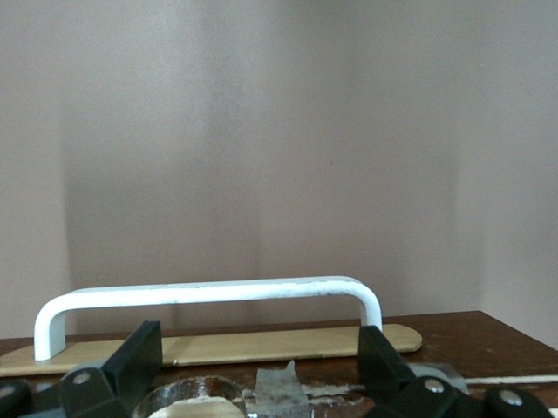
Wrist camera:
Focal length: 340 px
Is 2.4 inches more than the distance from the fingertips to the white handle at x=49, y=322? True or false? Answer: false
